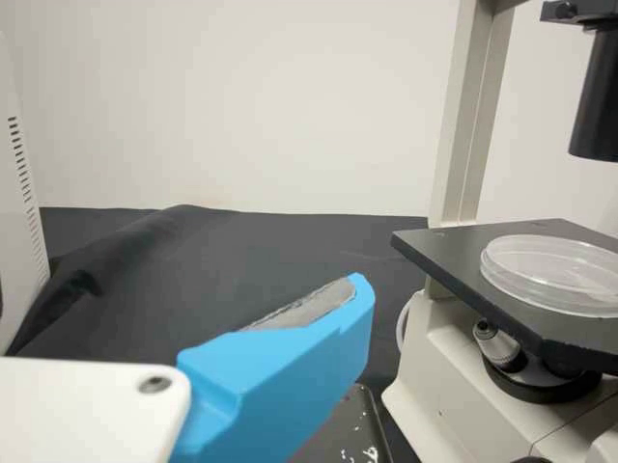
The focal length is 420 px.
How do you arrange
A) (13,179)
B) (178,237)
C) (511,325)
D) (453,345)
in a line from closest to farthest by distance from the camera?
(511,325)
(453,345)
(13,179)
(178,237)

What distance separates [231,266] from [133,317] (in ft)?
0.669

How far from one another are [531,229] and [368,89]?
2.312ft

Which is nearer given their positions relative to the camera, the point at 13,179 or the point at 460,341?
the point at 460,341

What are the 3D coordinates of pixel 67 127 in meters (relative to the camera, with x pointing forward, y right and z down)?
(1.058, -0.603, -0.256)

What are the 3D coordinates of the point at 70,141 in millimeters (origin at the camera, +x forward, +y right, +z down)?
(1069, -600, -225)

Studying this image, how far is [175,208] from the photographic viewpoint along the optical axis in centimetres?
103.0

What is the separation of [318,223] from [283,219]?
90 mm

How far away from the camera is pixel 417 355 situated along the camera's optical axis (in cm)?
37.6

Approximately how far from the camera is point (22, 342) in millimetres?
518

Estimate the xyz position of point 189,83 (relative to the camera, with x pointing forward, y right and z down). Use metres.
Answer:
(1.005, -0.285, -0.350)

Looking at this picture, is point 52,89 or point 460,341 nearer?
point 460,341

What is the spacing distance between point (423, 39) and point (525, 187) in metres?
0.411

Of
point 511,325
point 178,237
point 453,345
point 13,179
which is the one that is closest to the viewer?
point 511,325

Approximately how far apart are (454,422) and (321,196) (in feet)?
2.595

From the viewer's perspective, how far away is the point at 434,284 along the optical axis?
351 millimetres

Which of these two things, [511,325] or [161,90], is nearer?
[511,325]

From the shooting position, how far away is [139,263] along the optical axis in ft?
2.495

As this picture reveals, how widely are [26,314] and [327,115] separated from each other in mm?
725

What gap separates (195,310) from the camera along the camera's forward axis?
2.025 feet

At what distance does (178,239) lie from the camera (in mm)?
885

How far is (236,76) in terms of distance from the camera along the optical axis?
994 millimetres

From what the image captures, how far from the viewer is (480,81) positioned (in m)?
0.362
